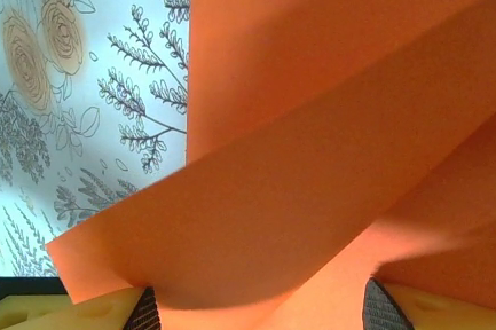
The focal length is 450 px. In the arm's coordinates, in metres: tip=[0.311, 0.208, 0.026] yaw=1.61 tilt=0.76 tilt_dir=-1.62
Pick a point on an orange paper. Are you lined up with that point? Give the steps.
Orange paper: at (371, 21)
Going straight down, the gripper lands at: (270, 300)
Error right in the image ~ 0.013 m
Error up in the image ~ 0.058 m
Image right, in the arm's axes = (cos(yaw), sin(yaw)) = (cos(1.61), sin(1.61)) = (-0.039, 0.999)
Image up, in the arm's axes = (-sin(yaw), cos(yaw)) = (-0.999, -0.039)
Move = error right * image right + error up * image up = 0.013 * (-0.039, 0.999) + 0.058 * (-0.999, -0.039) = (-0.058, 0.011) m
Target = tip + move = (0.311, 0.208) + (-0.058, 0.011) = (0.253, 0.219) m
Length of the move = sqrt((-0.058)**2 + 0.011**2) = 0.059 m
Lined up (within 0.02 m)? 0.059 >= 0.02, so no
